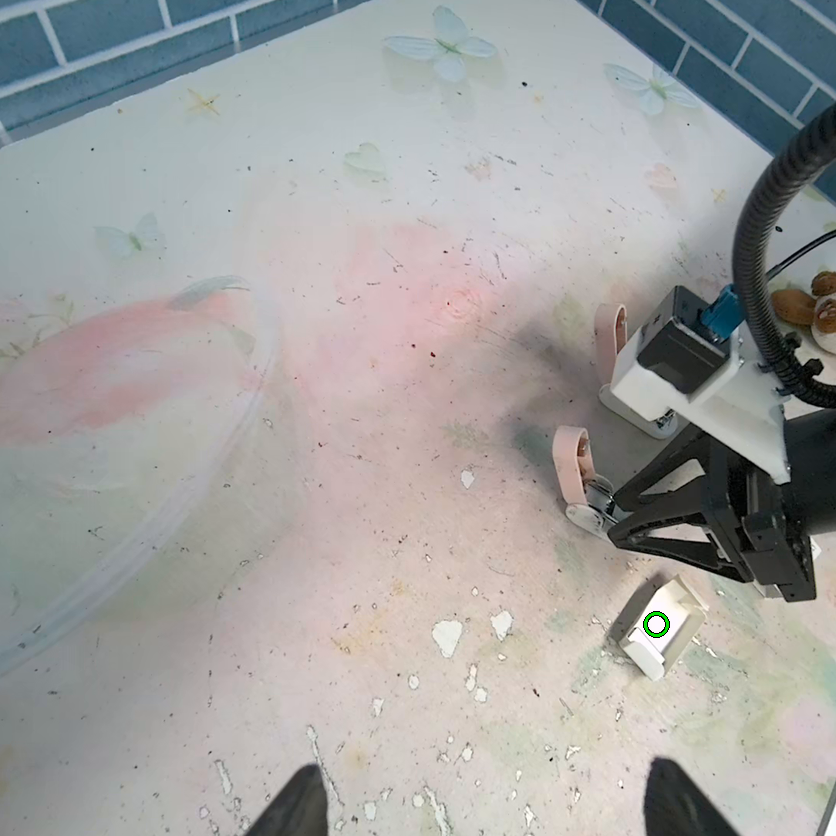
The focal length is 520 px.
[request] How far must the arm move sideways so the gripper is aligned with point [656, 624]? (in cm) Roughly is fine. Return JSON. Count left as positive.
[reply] {"left_cm": -12}
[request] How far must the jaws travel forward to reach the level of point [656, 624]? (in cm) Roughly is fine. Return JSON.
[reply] {"estimate_cm": 21}
